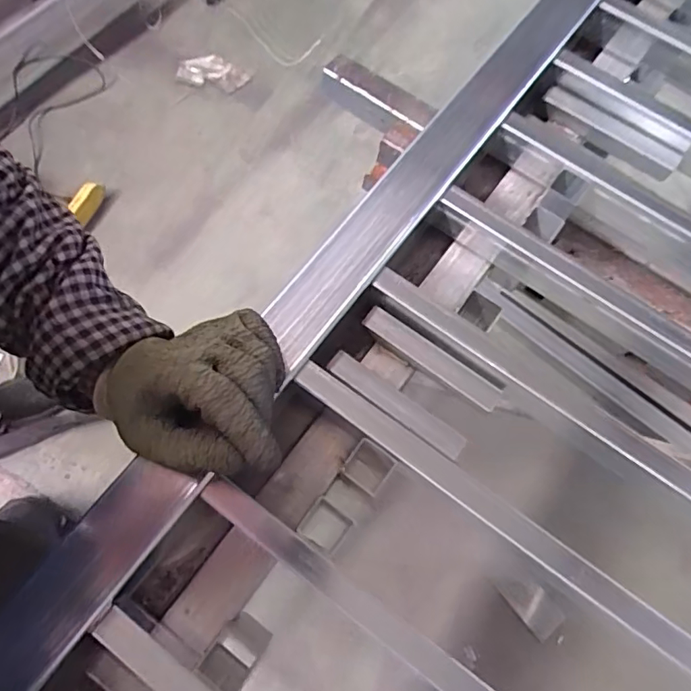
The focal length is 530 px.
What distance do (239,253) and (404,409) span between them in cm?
140.2

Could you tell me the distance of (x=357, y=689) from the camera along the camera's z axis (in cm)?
109.6

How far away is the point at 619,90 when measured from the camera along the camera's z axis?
0.50 meters

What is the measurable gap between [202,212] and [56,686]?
152.7 cm

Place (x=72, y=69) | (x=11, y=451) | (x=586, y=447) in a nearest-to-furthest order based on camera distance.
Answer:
(x=586, y=447)
(x=11, y=451)
(x=72, y=69)

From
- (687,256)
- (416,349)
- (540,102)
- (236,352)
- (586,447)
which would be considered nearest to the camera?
(236,352)

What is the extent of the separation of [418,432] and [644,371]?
39.9cm

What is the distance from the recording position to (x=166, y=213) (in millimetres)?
1712

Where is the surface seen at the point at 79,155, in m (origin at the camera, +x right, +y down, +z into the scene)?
(-0.824, -0.589, 1.654)

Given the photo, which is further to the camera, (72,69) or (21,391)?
(72,69)

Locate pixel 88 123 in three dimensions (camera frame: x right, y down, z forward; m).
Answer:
(-0.791, -0.682, 1.642)

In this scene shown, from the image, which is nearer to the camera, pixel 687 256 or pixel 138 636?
pixel 138 636

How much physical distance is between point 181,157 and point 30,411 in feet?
2.89

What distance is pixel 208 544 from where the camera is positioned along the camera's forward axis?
38.5cm

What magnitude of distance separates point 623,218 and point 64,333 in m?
0.47

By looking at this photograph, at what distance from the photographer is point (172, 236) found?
1.72 meters

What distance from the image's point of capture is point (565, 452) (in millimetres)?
1056

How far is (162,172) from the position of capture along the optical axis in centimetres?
169.4

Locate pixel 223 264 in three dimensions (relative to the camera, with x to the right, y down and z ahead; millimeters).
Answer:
(-391, -259, 1713)

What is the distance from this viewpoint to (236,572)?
1.257 feet

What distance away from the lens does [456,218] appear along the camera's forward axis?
0.46 m

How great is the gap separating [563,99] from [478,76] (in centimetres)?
9.3

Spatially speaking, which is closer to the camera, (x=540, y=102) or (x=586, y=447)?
(x=540, y=102)
